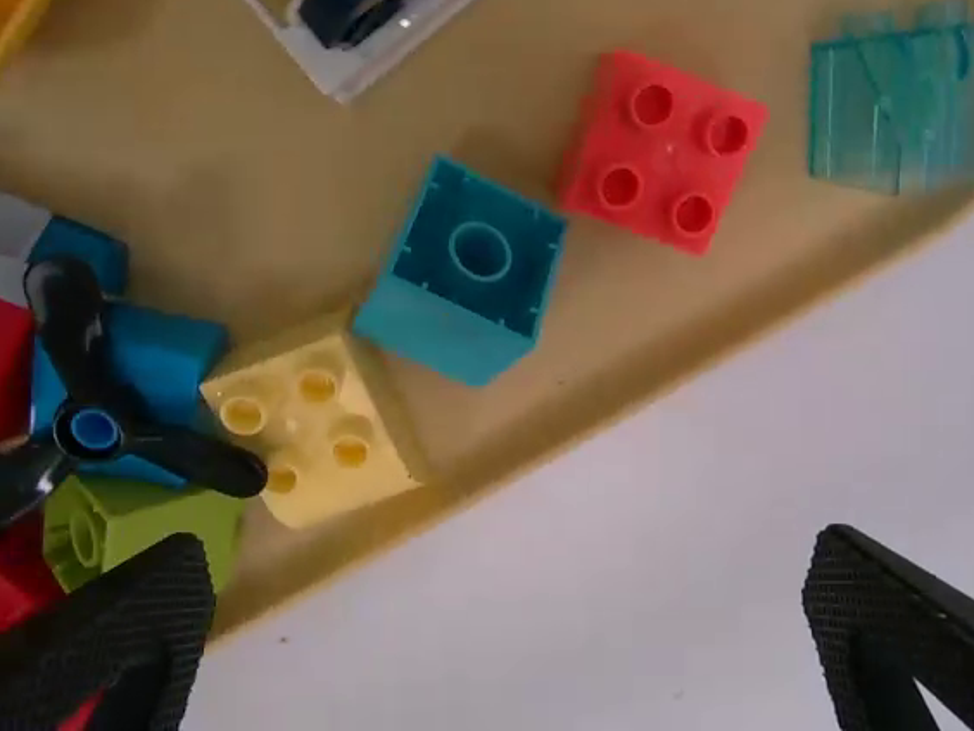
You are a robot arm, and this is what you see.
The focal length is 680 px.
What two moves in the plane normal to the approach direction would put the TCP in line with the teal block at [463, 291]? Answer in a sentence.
Aligning the claw with the teal block at [463, 291] in the gripper's frame takes 1cm to the left and 2cm up.
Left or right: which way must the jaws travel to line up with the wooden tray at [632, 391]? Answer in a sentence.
Relative to my fingers, the wooden tray at [632, 391] is on my right.
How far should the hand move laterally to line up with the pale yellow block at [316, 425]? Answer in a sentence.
The lateral offset of the pale yellow block at [316, 425] from the gripper fingertips is 4cm to the left.
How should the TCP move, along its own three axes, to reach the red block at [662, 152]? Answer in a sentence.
In the gripper frame, the offset from the fingertips to the red block at [662, 152] is 3cm to the right, 4cm up and 6cm forward.
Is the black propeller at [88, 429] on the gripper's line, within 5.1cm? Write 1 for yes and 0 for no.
0
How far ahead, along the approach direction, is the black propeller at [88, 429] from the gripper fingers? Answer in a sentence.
The remaining forward travel before the fingers are even with the black propeller at [88, 429] is 4cm.
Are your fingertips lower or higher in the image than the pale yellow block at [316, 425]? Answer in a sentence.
The fingertips are lower in the image.
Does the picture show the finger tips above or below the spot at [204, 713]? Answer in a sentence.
In the picture, the finger tips are above the spot at [204, 713].
